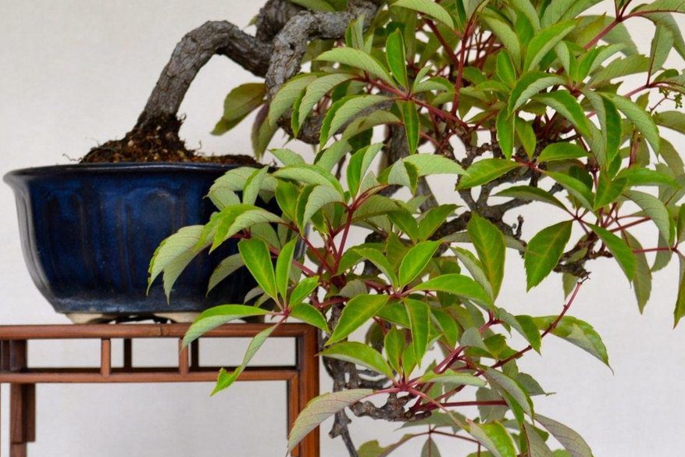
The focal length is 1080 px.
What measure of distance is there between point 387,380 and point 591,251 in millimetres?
256

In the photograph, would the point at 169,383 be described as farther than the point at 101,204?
Yes

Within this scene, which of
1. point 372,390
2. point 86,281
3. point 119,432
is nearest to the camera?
point 372,390

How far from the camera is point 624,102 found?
940 millimetres

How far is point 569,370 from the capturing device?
197 centimetres

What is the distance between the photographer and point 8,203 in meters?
1.93

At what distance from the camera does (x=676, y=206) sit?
1.08m

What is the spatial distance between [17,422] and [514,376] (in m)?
0.73

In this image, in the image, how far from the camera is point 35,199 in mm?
1149

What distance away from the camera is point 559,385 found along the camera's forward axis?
1970mm

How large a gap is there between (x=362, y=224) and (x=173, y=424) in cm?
96

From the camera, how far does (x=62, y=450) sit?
1914 mm

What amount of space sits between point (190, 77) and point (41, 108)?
2.57 ft

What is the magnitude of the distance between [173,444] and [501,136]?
45.8 inches

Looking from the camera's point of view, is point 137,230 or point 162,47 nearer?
point 137,230

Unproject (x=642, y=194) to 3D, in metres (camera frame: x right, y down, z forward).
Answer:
(0.27, -0.03, 0.96)

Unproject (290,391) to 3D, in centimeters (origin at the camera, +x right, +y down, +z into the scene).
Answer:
(-6, 18, 123)

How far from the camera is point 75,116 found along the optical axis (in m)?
1.95

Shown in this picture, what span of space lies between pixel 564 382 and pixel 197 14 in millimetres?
947

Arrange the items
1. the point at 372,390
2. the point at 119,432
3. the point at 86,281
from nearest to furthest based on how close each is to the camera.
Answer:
the point at 372,390
the point at 86,281
the point at 119,432

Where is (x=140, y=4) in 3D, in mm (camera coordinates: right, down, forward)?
(-367, -407, 1954)

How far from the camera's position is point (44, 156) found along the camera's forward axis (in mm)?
1935

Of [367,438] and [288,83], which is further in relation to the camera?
[367,438]
